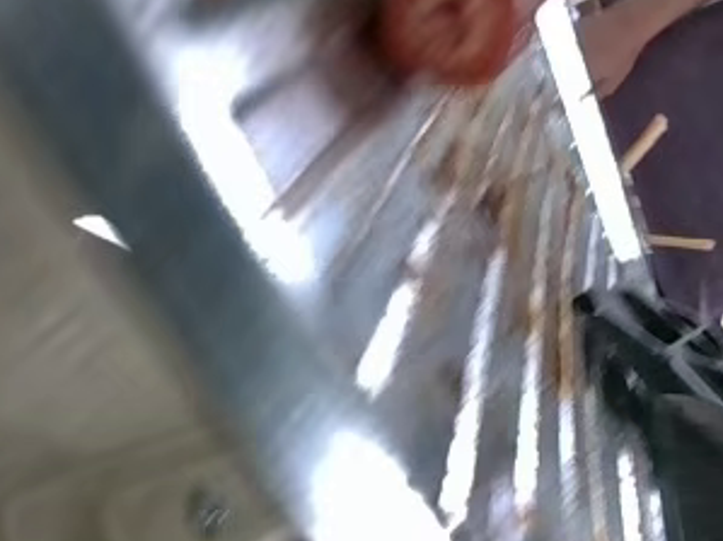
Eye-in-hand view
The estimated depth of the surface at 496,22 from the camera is 147 mm.
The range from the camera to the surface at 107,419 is 196 mm.
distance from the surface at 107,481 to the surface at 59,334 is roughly 30 mm
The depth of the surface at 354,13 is 149 mm.
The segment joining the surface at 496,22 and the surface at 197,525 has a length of 126 mm.
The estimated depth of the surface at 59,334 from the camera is 193 mm.
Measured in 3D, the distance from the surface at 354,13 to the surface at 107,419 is 97 mm.
